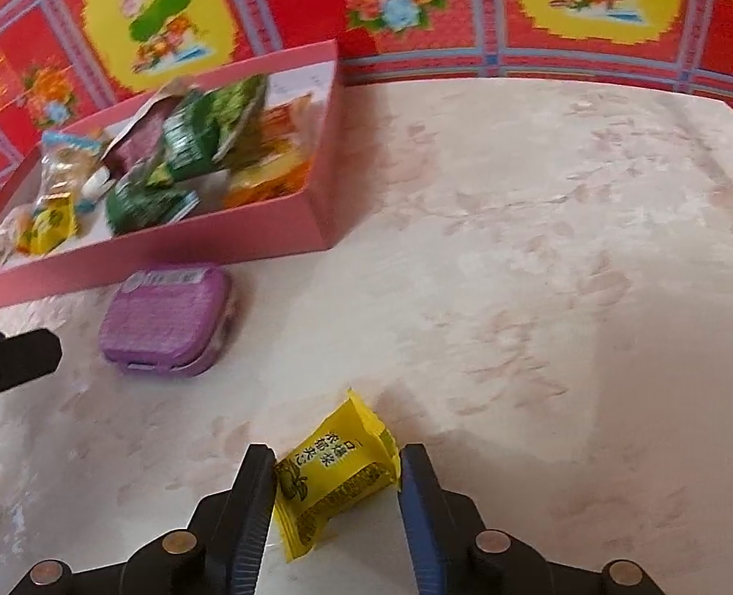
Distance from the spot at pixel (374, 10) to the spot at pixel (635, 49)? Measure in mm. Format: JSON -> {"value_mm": 175}
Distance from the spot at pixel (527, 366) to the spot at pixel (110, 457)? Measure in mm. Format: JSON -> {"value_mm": 156}
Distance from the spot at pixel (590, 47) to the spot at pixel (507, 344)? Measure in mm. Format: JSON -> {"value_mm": 229}
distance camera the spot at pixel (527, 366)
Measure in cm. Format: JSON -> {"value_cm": 13.9}
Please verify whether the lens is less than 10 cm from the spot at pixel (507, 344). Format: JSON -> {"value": false}
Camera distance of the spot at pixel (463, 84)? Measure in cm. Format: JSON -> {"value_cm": 26.2}
